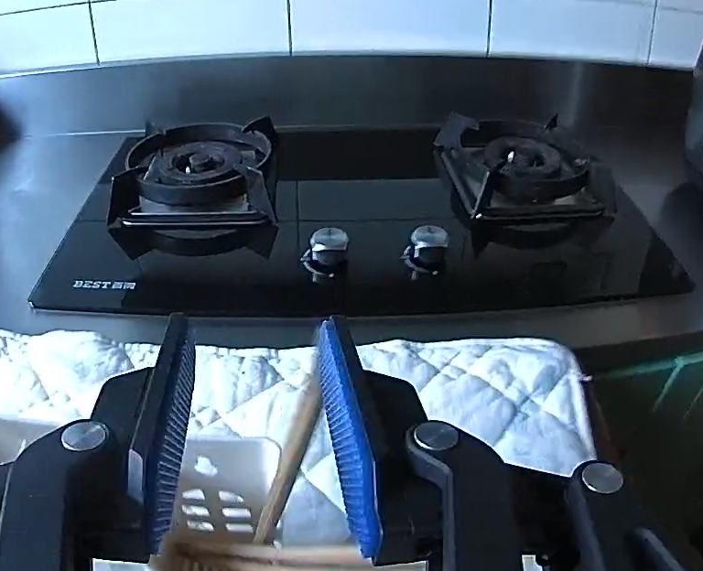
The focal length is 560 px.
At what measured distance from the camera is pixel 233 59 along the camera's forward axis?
2.671 feet

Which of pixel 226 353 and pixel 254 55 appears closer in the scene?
pixel 226 353

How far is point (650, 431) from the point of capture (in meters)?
0.621

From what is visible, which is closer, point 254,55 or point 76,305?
point 76,305

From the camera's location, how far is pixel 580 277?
0.594 metres

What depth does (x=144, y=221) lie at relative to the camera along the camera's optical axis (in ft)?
2.102

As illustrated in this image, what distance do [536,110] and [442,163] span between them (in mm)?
250

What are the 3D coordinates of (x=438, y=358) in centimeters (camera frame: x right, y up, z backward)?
(7.4, -6.2, -47.4)

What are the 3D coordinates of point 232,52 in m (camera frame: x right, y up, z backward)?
(-0.185, 0.370, -0.829)

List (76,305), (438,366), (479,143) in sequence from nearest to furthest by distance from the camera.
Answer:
(438,366) < (76,305) < (479,143)

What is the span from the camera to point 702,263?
614mm

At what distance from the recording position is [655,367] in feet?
1.801

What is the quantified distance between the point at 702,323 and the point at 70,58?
99.9 centimetres

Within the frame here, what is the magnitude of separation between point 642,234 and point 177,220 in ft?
1.915

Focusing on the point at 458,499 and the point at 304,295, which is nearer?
the point at 458,499

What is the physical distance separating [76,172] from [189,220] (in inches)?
10.40

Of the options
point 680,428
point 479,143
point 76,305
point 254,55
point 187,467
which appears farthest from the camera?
point 254,55

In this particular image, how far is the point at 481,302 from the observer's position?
1.858 feet

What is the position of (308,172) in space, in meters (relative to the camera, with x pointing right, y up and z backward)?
(-0.058, 0.155, -0.763)

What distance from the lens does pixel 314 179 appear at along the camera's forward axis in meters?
0.748

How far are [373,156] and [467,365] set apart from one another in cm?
43.4

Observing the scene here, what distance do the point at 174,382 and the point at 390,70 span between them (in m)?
0.832

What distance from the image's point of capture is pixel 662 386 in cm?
57.1
